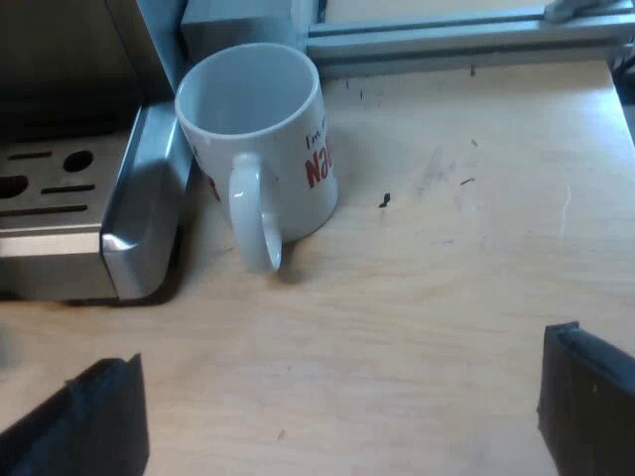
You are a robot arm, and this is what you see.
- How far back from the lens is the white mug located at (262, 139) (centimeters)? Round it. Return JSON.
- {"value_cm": 31}
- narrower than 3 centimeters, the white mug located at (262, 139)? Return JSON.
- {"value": false}
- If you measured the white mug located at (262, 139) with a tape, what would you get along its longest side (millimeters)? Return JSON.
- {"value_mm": 121}
